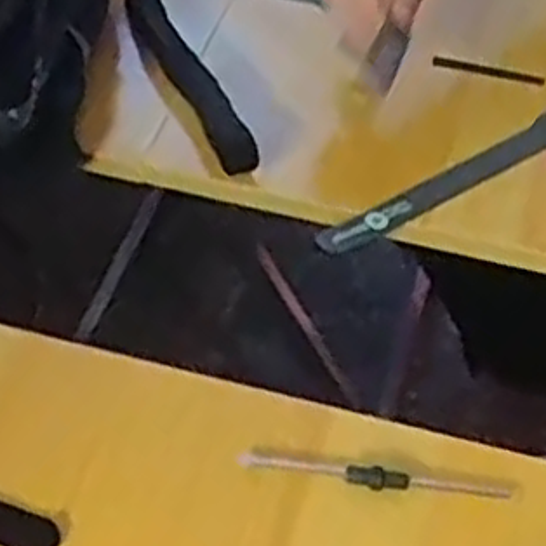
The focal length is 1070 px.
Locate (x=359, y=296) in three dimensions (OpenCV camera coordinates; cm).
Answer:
(9.9, 2.8, 123.2)

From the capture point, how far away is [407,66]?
717 mm

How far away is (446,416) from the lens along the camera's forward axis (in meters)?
1.27

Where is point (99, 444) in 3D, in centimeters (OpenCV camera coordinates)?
(-7.6, 7.5, 46.0)

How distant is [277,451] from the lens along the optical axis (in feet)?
1.52

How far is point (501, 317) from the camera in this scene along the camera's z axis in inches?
34.40

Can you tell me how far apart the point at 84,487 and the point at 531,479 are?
19.3cm

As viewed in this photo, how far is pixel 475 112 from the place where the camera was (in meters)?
0.71

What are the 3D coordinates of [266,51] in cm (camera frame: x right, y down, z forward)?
(-0.5, -15.1, 74.2)

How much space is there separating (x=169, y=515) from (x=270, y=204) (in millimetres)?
249

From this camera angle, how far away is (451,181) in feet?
2.27

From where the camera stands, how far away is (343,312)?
1.25 m

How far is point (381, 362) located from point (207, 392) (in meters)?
0.80

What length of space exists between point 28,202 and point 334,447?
2.131 feet

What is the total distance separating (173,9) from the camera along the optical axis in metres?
0.73

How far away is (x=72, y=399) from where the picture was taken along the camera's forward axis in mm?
475

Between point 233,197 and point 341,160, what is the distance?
12.3 cm

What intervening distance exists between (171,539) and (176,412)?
61mm
